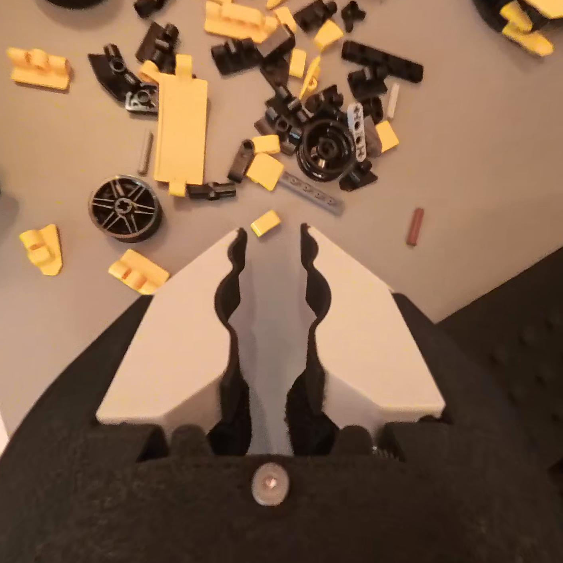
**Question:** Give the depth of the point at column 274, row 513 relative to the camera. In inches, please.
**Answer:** The point at column 274, row 513 sits about 1.9 inches away.

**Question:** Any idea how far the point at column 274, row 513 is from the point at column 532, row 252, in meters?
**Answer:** The distance is about 0.241 meters.

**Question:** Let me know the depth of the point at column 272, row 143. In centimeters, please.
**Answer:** It's roughly 17.1 centimeters from the lens.

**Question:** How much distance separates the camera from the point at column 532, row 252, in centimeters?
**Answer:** It's roughly 21.4 centimeters from the lens.

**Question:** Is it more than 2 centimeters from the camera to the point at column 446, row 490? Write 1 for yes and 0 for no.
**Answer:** 1

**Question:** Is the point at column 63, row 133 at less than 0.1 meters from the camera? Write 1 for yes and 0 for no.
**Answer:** 0

